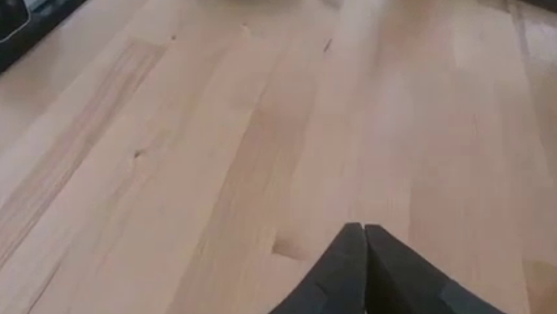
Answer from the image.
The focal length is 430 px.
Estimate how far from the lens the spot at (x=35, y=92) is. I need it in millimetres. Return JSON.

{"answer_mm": 342}

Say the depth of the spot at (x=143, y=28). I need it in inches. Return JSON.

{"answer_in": 16}

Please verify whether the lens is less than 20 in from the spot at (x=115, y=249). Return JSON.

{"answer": true}

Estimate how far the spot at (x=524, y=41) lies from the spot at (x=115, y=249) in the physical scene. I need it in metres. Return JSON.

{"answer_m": 0.55}

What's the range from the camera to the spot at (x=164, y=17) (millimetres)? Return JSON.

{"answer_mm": 433}

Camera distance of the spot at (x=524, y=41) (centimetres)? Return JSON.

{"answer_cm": 54}

